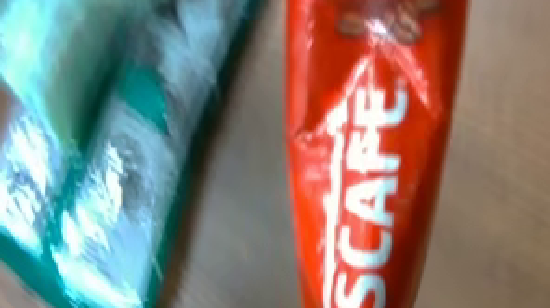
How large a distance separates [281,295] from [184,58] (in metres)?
0.118

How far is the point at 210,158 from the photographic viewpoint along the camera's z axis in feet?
0.987

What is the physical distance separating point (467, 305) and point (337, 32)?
188 millimetres

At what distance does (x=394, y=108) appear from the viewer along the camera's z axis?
0.069m

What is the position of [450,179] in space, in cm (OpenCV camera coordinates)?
(7.0, 1.0, 23.1)

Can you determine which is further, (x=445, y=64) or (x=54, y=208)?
(x=54, y=208)

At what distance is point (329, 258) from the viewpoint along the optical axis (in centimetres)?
7.3

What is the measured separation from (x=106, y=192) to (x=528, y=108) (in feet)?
0.699

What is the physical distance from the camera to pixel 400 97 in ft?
0.225

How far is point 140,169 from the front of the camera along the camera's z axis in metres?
0.306

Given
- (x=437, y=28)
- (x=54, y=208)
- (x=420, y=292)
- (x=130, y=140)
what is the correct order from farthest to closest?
(x=54, y=208) → (x=130, y=140) → (x=420, y=292) → (x=437, y=28)

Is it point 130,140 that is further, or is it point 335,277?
point 130,140

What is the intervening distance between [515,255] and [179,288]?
0.569ft

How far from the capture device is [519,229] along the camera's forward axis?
216 millimetres

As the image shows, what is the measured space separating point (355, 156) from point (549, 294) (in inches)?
6.90

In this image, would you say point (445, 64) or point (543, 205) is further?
point (543, 205)

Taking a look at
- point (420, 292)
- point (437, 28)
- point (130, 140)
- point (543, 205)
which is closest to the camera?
point (437, 28)

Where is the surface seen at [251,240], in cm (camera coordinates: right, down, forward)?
(-1.0, 4.1, 28.8)

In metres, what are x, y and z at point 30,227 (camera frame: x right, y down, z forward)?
(-0.136, 0.042, 0.360)

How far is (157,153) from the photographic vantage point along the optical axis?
298 millimetres

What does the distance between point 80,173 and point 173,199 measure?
2.63 inches

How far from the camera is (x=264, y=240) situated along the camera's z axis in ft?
0.932

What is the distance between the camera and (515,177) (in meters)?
0.217
